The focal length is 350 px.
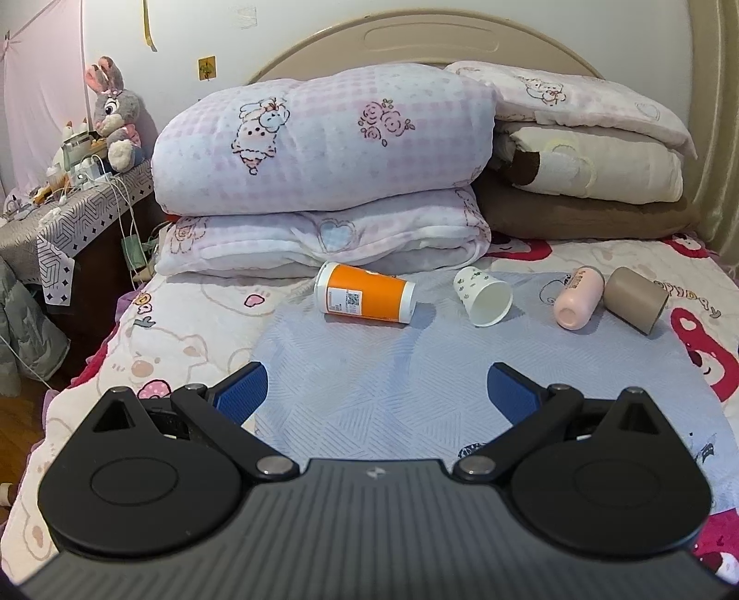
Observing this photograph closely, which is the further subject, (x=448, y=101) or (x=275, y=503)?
(x=448, y=101)

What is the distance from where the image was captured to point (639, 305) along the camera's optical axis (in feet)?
1.348

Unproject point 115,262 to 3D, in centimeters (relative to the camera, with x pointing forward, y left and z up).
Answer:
(100.7, 95.5, 7.9)

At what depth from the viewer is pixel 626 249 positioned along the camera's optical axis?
65.1 centimetres

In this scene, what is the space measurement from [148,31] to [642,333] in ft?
5.708

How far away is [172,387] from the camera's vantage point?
0.434m

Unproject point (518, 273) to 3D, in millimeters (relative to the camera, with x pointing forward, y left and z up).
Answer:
(582, -259, 19)

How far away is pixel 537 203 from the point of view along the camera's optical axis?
663 mm

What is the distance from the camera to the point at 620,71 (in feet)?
2.640

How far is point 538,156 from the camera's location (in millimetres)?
587

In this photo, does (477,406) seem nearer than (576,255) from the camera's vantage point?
Yes

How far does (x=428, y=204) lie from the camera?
1.910 ft

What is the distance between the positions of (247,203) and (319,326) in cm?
24.8

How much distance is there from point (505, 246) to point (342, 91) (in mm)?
457

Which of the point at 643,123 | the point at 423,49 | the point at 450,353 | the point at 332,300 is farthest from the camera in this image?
the point at 423,49

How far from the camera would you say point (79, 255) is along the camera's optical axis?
0.807 metres

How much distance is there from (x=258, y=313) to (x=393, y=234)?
268 mm

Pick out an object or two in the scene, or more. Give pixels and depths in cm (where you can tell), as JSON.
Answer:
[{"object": "pink bottle", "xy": [578, 304], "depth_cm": 42.9}, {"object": "tan cup", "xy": [635, 300], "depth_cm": 41.5}, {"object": "cluttered side table", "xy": [60, 213]}, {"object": "orange cup", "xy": [364, 297], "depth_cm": 47.8}, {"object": "pale blue mat", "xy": [369, 383], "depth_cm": 41.1}, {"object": "white paper cup", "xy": [483, 295], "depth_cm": 46.1}]
